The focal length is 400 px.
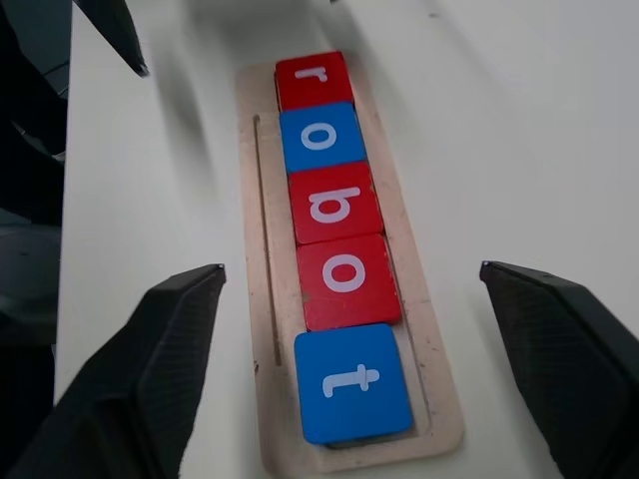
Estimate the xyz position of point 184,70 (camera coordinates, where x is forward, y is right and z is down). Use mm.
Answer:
(191, -63, -83)

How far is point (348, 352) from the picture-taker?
0.384 feet

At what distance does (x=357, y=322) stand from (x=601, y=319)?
0.07 m

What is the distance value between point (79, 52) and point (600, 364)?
0.25 m

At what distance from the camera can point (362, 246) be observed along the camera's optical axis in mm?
132

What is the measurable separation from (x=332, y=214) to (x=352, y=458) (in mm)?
76

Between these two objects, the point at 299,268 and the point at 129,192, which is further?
the point at 129,192

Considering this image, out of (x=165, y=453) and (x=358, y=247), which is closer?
(x=165, y=453)

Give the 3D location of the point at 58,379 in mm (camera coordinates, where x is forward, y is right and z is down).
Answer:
(141, -92, 51)

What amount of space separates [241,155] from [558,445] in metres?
0.13

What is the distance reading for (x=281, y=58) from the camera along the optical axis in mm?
187

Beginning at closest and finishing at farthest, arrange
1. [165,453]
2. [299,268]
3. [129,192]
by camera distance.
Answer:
[165,453], [299,268], [129,192]

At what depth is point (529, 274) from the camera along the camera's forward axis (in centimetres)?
8.6

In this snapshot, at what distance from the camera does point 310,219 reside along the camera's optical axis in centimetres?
13.8

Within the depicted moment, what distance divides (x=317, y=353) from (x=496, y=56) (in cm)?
15.2

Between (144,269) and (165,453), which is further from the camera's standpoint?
(144,269)

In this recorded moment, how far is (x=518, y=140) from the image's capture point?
15.5cm

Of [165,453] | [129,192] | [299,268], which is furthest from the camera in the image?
[129,192]

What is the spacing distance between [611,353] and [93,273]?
0.536 ft

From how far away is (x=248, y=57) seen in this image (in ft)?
0.62

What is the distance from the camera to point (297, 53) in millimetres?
187

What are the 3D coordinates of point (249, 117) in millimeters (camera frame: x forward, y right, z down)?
(166, -27, -52)

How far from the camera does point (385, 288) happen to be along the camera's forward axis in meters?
0.12
